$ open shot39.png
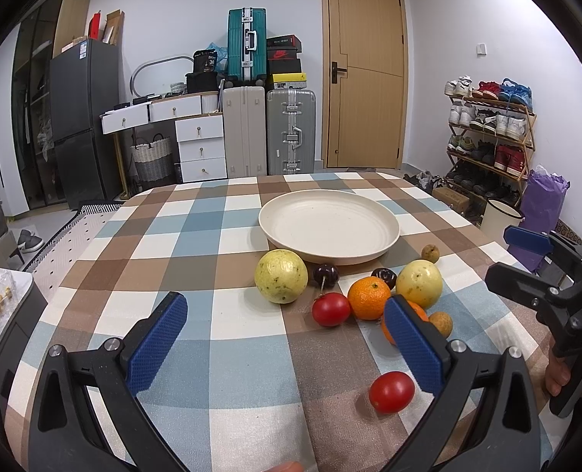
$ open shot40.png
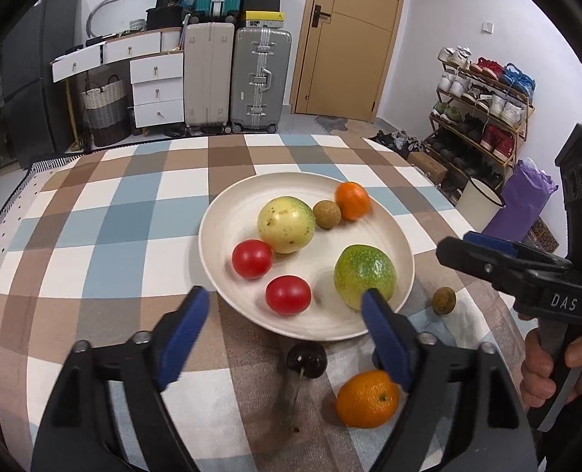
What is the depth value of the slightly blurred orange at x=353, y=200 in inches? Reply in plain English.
The slightly blurred orange at x=353, y=200 lies at roughly 9.2 in from the camera.

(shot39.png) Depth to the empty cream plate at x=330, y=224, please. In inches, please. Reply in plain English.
Judging by eye, the empty cream plate at x=330, y=224 is 13.9 in from the camera.

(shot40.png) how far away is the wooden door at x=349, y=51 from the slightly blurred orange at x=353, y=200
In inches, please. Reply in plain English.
distance from the slightly blurred orange at x=353, y=200 to the wooden door at x=349, y=51 is roughly 84.0 in

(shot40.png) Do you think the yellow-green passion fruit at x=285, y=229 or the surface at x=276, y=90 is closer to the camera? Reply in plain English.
Of the two, the yellow-green passion fruit at x=285, y=229 and the surface at x=276, y=90, the one nearest the camera is the yellow-green passion fruit at x=285, y=229.

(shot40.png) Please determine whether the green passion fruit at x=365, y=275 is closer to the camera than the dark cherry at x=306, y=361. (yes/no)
no

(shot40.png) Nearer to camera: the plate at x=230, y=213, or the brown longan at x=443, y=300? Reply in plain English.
Of the two, the plate at x=230, y=213 and the brown longan at x=443, y=300, the one nearest the camera is the brown longan.

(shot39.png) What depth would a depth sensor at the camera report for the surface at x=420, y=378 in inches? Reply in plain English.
Looking through the camera, the surface at x=420, y=378 is about 2.6 in away.

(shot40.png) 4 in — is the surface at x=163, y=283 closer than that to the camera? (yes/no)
no

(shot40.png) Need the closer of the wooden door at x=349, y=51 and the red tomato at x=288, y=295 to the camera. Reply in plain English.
For the wooden door at x=349, y=51 versus the red tomato at x=288, y=295, closer to the camera is the red tomato.

